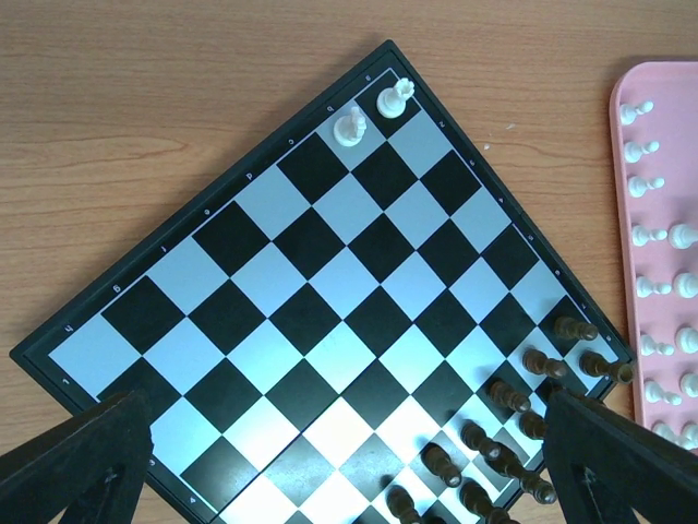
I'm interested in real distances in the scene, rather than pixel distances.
1. What distance is there between the spot at pixel (593, 284) and the spot at pixel (93, 461)? A rough figure will do.
33 cm.
2. I want the one farther from the camera, the spot at pixel (593, 284) or the spot at pixel (517, 460).
The spot at pixel (593, 284).
3. So how far away from us is the spot at pixel (603, 444) in this picture? A rough figure will do.
7 cm.
4. The spot at pixel (93, 461) or the spot at pixel (156, 96), farther from camera?
The spot at pixel (156, 96).
5. Kindly provide the distance between the spot at pixel (82, 485) and the spot at pixel (517, 460). A rough figure will do.
26 cm.
6. Please tell me the depth of the spot at pixel (465, 362) as seen from the camera. A rough figure will do.
27 cm.
7. Depth to the spot at pixel (82, 485), please. A rough figure will do.
7 cm.
